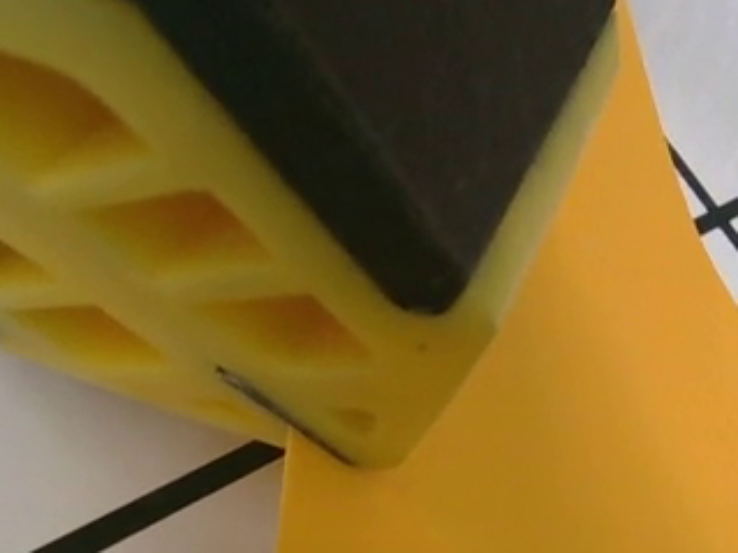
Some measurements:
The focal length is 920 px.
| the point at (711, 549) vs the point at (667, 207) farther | point at (667, 207) |
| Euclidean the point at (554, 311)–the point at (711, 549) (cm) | 5 |
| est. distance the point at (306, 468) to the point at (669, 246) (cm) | 10 |
